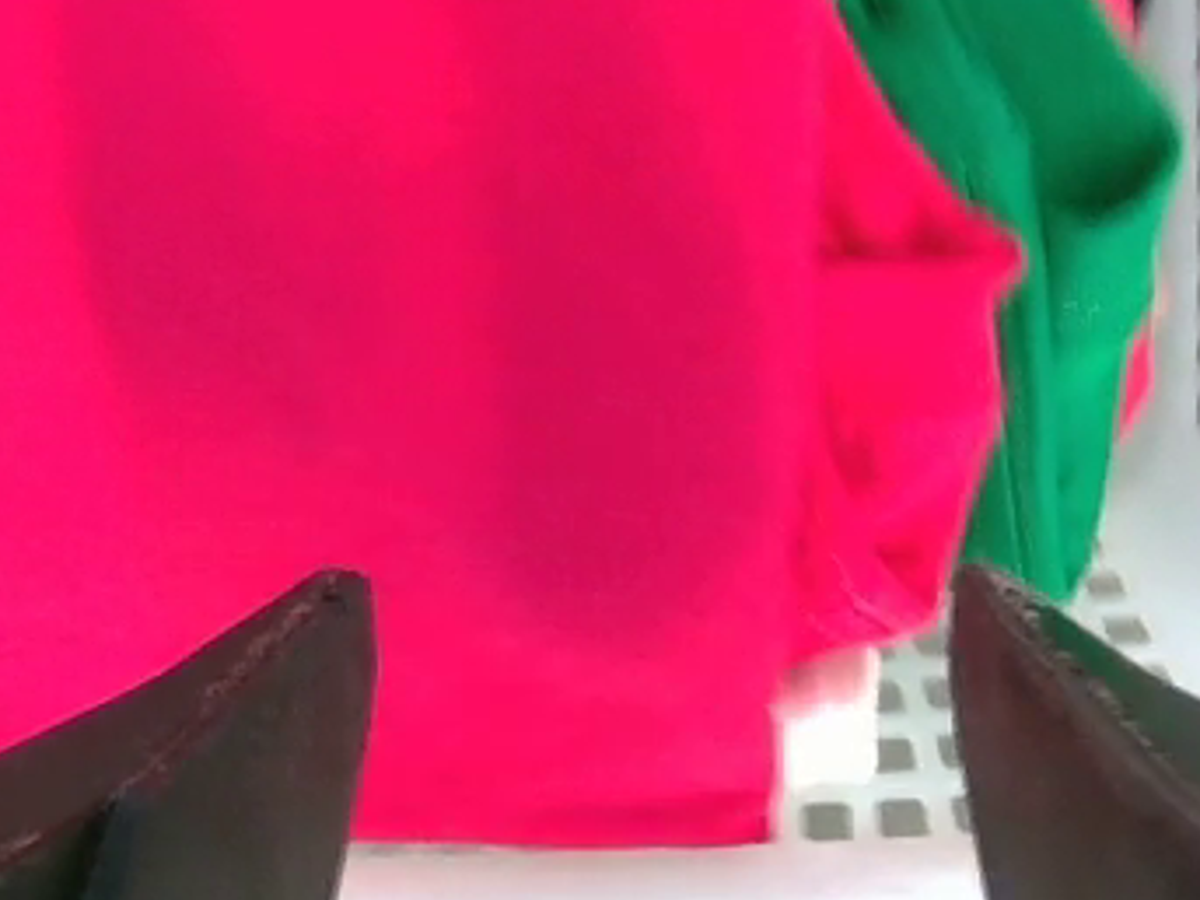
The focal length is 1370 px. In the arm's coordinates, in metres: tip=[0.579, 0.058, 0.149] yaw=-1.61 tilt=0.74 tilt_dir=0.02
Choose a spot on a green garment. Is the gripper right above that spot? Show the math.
Green garment: pixel (1016, 145)
Going straight down, the gripper lands at: (668, 555)
Gap right in the picture ≈ 0.044 m
Gap up in the picture ≈ 0.051 m
Picture right, in the arm's axes = (cos(yaw), sin(yaw)) = (cos(-1.61), sin(-1.61)) = (-0.039, -0.999)
Picture up, in the arm's axes = (-sin(yaw), cos(yaw)) = (0.999, -0.039)
Move = gap right × picture right + gap up × picture up = 0.044 × (-0.039, -0.999) + 0.051 × (0.999, -0.039) = (0.049, -0.046) m
Goal = tip + move = (0.579, 0.058) + (0.049, -0.046) = (0.628, 0.012) m
Length of the move = √(0.049² + (-0.046)²) = 0.067 m
Lined up (within 0.02 m)? 0.067 ≥ 0.02, so no
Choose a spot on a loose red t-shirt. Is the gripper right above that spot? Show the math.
Loose red t-shirt: pixel (138, 110)
Going straight down, the gripper lands at: (668, 555)
Gap right in the picture ≈ -0.063 m
Gap up in the picture ≈ 0.056 m
Picture right, in the arm's axes = (cos(yaw), sin(yaw)) = (cos(-1.61), sin(-1.61)) = (-0.039, -0.999)
Picture up, in the arm's axes = (-sin(yaw), cos(yaw)) = (0.999, -0.039)
Move = gap right × picture right + gap up × picture up = -0.063 × (-0.039, -0.999) + 0.056 × (0.999, -0.039) = (0.058, 0.061) m
Goal = tip + move = (0.579, 0.058) + (0.058, 0.061) = (0.637, 0.119) m
Length of the move = √(0.058² + 0.061²) = 0.084 m
Lined up (within 0.02 m)? 0.084 ≥ 0.02, so no
